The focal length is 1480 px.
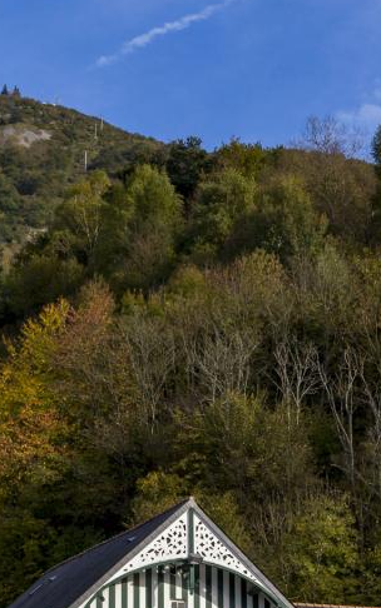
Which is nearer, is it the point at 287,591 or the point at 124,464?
the point at 287,591

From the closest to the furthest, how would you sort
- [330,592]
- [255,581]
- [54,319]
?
1. [255,581]
2. [330,592]
3. [54,319]

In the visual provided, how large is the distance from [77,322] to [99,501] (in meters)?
11.0

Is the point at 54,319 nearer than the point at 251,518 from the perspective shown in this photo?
No

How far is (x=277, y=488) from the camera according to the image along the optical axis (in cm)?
5057

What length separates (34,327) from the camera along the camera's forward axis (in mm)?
64301

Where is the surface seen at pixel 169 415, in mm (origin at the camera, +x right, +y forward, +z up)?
(-767, 54685, -4157)

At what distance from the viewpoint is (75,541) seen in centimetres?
5256

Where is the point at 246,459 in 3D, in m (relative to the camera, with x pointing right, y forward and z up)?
(1.92, 50.51, -5.35)

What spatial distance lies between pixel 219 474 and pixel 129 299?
49.2ft

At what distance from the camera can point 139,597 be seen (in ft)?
105

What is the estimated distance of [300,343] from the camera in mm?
56546

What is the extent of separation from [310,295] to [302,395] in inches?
195

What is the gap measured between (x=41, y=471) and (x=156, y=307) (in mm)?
10652

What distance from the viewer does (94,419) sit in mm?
56564

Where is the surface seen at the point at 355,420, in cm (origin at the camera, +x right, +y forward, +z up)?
(615, 5504, -437)

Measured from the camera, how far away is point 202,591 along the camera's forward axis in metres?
32.4

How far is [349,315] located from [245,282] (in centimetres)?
476

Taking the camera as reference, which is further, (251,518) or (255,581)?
(251,518)

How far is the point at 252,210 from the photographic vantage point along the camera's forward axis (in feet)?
233

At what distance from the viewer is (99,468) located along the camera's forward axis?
54.3 meters

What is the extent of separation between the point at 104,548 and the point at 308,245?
105ft

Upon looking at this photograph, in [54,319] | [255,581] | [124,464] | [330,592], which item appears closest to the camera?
[255,581]
